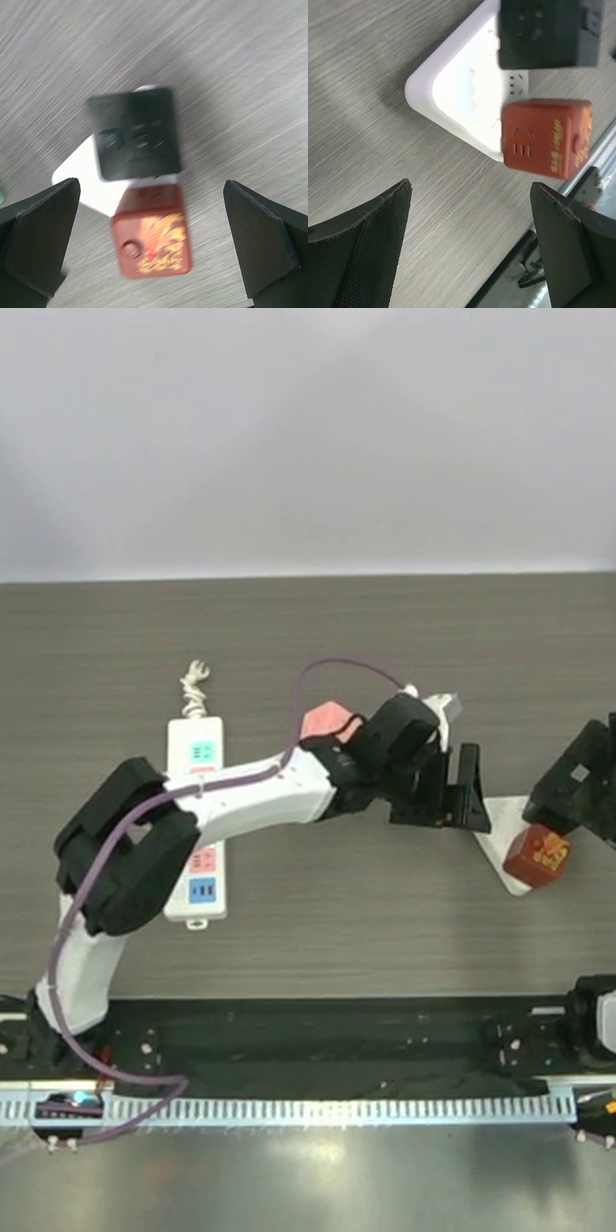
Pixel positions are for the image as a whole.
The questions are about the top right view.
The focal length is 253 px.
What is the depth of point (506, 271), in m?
0.328
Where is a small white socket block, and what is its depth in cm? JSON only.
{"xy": [466, 96], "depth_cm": 17.5}
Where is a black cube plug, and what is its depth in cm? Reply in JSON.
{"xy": [548, 32], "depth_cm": 16.5}
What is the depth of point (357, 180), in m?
0.185
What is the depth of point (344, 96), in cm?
16.8
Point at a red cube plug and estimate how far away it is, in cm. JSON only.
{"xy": [548, 137], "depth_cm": 18.4}
